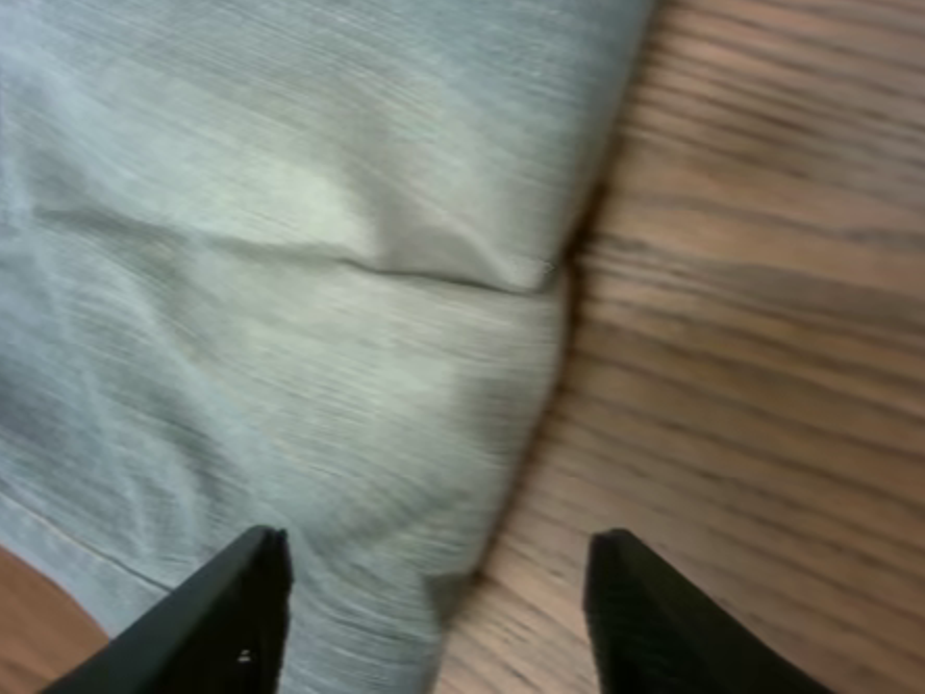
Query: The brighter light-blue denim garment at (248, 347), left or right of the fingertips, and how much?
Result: 54 mm left
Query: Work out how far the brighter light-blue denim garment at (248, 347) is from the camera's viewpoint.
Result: 192 mm
